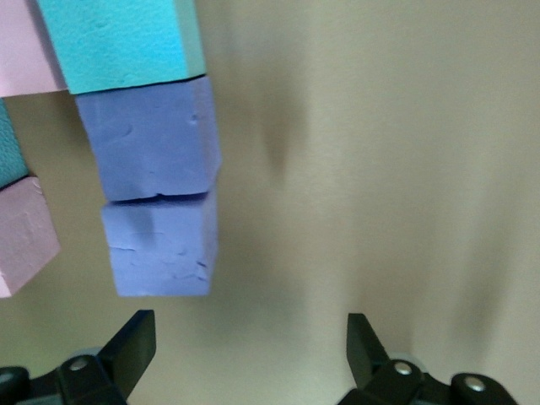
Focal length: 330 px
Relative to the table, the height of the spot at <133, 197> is 5 centimeters.
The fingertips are 10 centimeters off the table.
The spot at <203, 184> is 5 centimeters above the table.
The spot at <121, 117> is 5 centimeters above the table.
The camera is 23 centimeters above the table.
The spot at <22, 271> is 4 centimeters above the table.
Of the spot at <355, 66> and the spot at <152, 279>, the spot at <152, 279> is higher.
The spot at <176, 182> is 5 centimeters above the table.
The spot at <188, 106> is 5 centimeters above the table.
